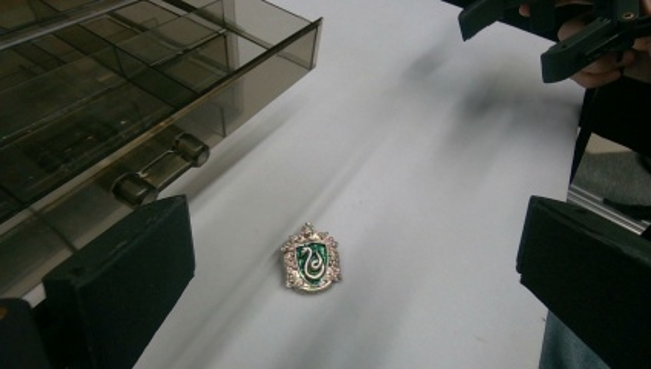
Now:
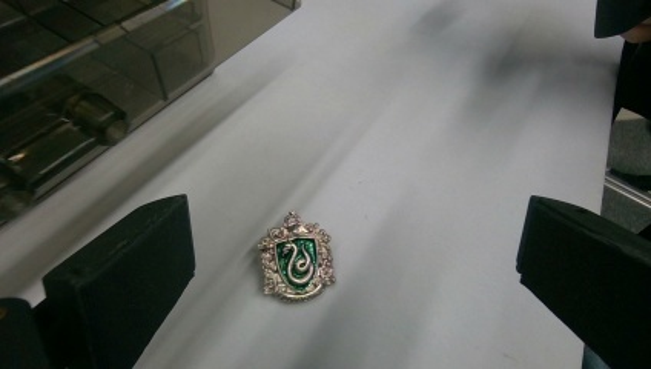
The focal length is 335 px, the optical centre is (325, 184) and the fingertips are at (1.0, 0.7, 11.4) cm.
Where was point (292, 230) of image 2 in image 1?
[308, 237]
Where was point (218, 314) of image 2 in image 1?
[250, 302]
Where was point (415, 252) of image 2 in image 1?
[406, 257]
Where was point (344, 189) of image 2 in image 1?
[349, 206]
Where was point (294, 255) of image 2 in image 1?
[309, 257]
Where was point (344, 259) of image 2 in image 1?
[349, 261]
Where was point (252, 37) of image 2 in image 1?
[281, 92]
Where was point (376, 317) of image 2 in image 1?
[374, 307]
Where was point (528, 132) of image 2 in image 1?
[501, 160]
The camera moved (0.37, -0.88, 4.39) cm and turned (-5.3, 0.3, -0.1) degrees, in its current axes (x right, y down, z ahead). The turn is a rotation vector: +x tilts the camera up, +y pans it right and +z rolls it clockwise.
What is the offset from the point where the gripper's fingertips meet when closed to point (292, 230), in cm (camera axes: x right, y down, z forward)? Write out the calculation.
In image 1: (308, 237)
Lens distortion: small
Corrected for the turn = (308, 237) rotated by (5.3, -0.3, 0.1) degrees = (306, 206)
Shift in y = 206 - 230 = -24 px
Pixels from centre = 206 - 184 = 22 px
Depth = (focal length × move down - pixels from centre × move ahead) / shift = (335 × (-0.88) - 22 × 4.39) / (-24) = (-294.8 - 96.58) / (-24) = -391.38 / (-24) = 16.3 cm
Right of the camera = (x - centre x) × depth / focal length = (292 - 325) × 16.3 / 335 = -1.6 cm
Down from the camera = (y - centre y) × depth / focal length = (230 - 184) × 16.3 / 335 = 2.2 cm
From the fingertips = (right, down, depth) - fingertips = (-1.6, 2.2, 16.3) - (1.0, 0.7, 11.4) = (-2.6, 1.5, 4.9) cm
Between the fingers? no
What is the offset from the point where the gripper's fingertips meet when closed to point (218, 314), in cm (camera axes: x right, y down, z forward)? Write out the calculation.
In image 1: (250, 302)
Lens distortion: small
Corrected for the turn = (250, 302) rotated by (5.3, -0.3, 0.1) degrees = (250, 268)
Shift in y = 268 - 314 = -46 px
Pixels from centre = 268 - 184 = 84 px
Depth = (focal length × move down - pixels from centre × move ahead) / shift = (335 × (-0.88) - 84 × 4.39) / (-46) = (-294.8 - 368.76) / (-46) = -663.56 / (-46) = 14.4 cm
Right of the camera = (x - centre x) × depth / focal length = (218 - 325) × 14.4 / 335 = -4.6 cm
Down from the camera = (y - centre y) × depth / focal length = (314 - 184) × 14.4 / 335 = 5.6 cm
From the fingertips = (right, down, depth) - fingertips = (-4.6, 5.6, 14.4) - (1.0, 0.7, 11.4) = (-5.6, 4.9, 3.0) cm
Between the fingers? no
